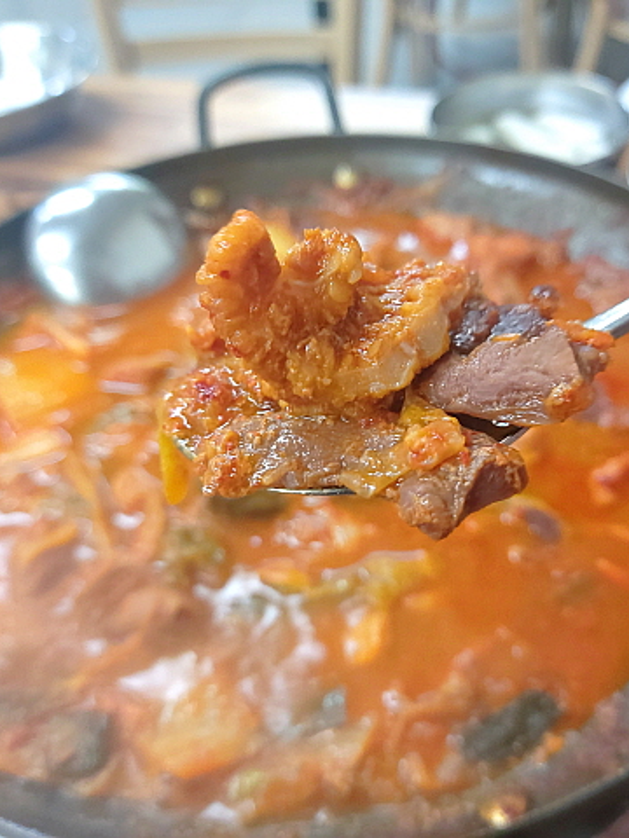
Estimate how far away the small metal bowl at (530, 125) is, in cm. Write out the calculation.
Opposite edges: (441, 97), (628, 136)
Actual size ≈ 11.0 cm
Size in pixels = √((628 − 441)² + (136 − 97)²) = 191 px
Focal length ≈ 810 px
Depth = focal length × actual size ÷ size in pixels = 810 × 11.0 ÷ 191 = 46.6 cm
